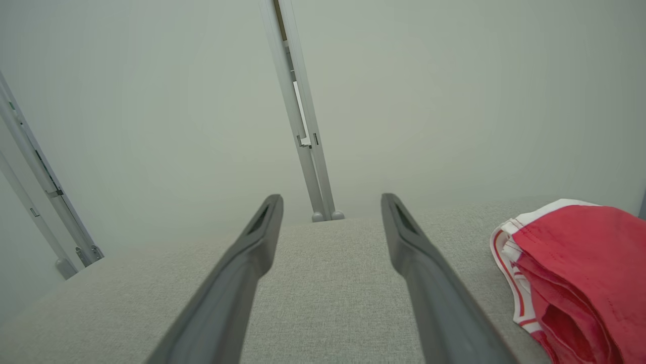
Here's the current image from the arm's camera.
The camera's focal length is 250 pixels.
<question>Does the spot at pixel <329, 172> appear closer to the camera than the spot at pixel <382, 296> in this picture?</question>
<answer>no</answer>
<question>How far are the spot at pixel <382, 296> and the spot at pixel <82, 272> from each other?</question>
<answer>I'd say 66.9 cm.</answer>
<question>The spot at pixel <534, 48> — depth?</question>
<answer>About 58.2 cm.</answer>
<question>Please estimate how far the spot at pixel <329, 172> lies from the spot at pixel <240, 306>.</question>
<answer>They're about 70.7 cm apart.</answer>
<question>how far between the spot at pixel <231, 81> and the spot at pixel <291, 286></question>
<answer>About 62.8 cm.</answer>
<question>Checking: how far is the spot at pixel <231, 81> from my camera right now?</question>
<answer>72.9 cm.</answer>
